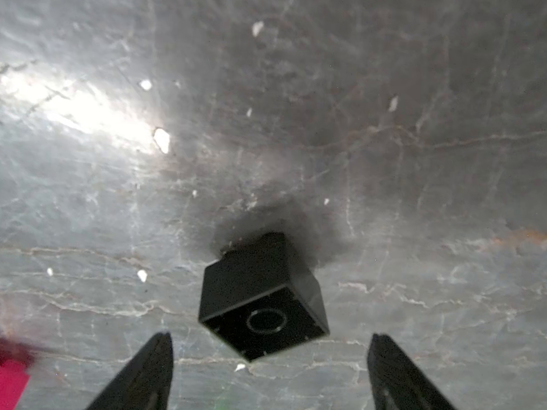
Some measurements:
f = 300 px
The distance from the camera to the black brick is 0.097 m.
Lining the jaws up with the black brick requires a translation of 0.004 m to the left and 0.012 m up.
